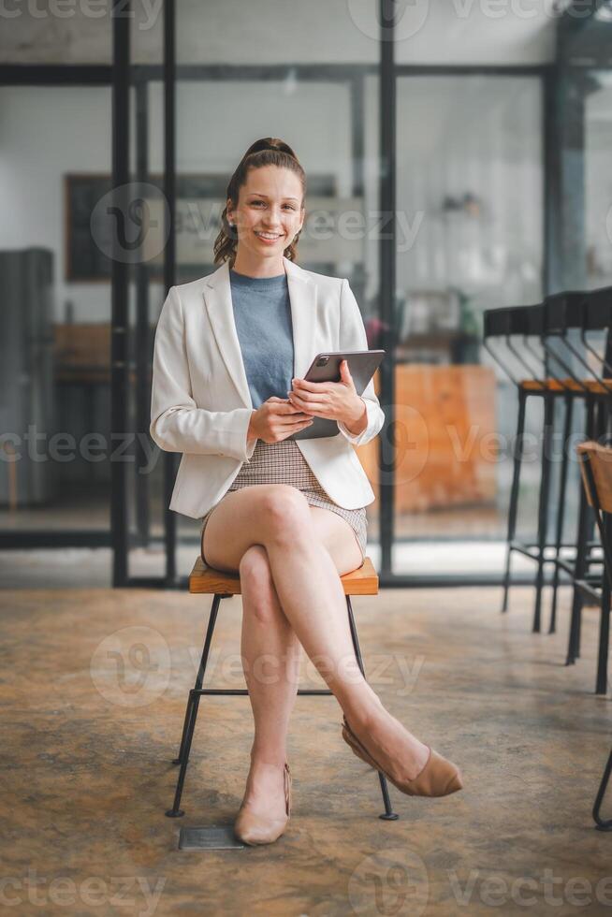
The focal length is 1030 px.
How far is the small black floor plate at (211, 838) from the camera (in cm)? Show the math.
Opposite edges: (178, 843), (242, 843)
Physical size ≈ 12.1 cm
Apparent size = 242 − 178 = 64 px
Distance from the camera = focal length × physical size / apparent size = 1030 × 12.1 / 64 = 194.7 cm
